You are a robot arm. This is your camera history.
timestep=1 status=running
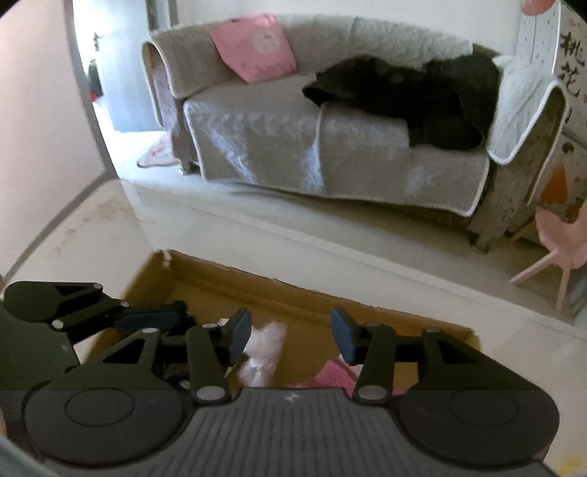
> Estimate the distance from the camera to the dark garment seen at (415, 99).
70.5 centimeters
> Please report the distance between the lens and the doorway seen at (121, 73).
148.9 centimeters
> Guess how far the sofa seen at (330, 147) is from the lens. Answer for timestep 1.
84.4 centimeters
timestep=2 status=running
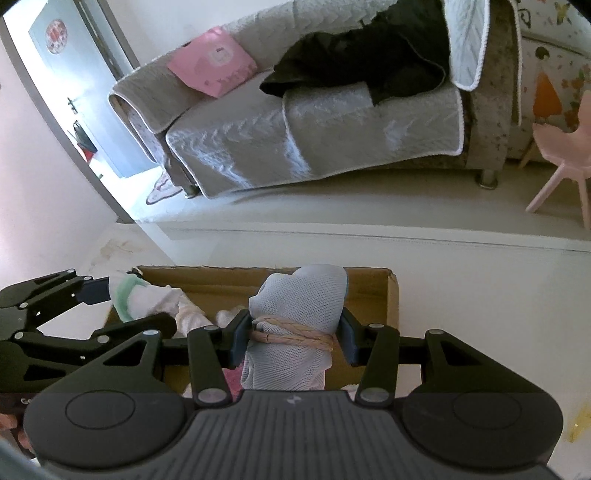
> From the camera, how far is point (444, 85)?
59.8 centimeters
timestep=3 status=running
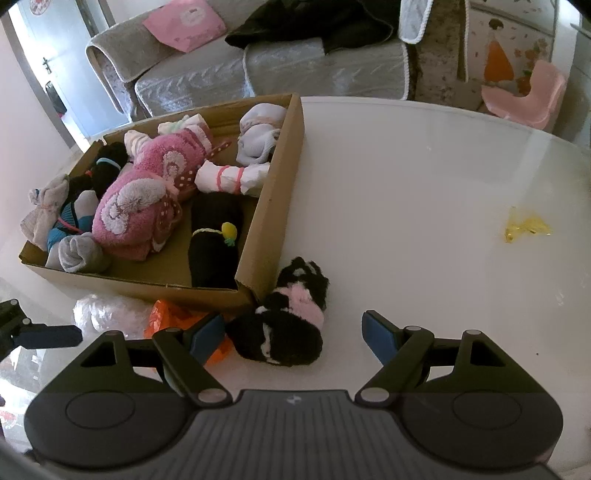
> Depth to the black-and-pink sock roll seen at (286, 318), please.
13.5 centimeters
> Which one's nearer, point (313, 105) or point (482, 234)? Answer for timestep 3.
Point (482, 234)
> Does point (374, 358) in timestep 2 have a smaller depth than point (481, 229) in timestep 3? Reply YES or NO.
YES
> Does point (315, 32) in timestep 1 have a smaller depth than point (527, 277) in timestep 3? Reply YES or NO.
NO
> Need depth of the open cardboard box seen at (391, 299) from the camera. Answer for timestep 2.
19.4 centimeters
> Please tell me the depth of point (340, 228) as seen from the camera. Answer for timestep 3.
20.7 centimeters
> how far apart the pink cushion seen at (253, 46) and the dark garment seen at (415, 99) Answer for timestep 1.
79.2 centimeters
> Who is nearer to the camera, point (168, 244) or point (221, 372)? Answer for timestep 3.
Point (221, 372)
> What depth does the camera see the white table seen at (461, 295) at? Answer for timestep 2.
22.1 centimeters
